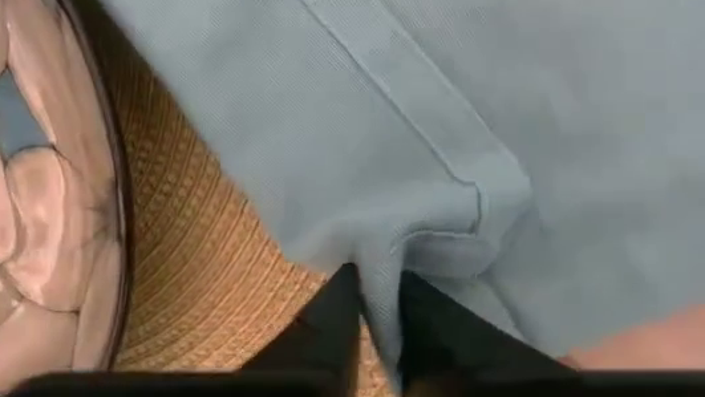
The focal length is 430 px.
(1) Is pixel [704, 383] nearer the camera than pixel [335, 92] is?
a) No
b) Yes
Solution: b)
(2) From this vantage point, how far off is pixel [295, 4]?
a) 6.1 centimeters
b) 32.1 centimeters
c) 18.5 centimeters
d) 10.6 centimeters
Solution: d)
(3) is pixel [282, 153] closer than 20 centimeters to the camera
a) No
b) Yes
Solution: b)
(4) What's the distance to pixel [522, 337] from the camera position?
a) 5.2 centimeters
b) 10.8 centimeters
c) 2.5 centimeters
Solution: b)
(5) How far off is pixel [641, 367] from whoever took this picture?
a) 10.9 centimeters
b) 15.3 centimeters
Solution: a)
(6) What distance is pixel [45, 148] from the camera at?
a) 23.5 centimeters
b) 45.9 centimeters
c) 12.1 centimeters
Solution: c)
(7) I'm wondering how far pixel [522, 337] is from pixel [295, 4].
a) 5.9 centimeters
b) 3.5 centimeters
c) 10.0 centimeters
Solution: c)
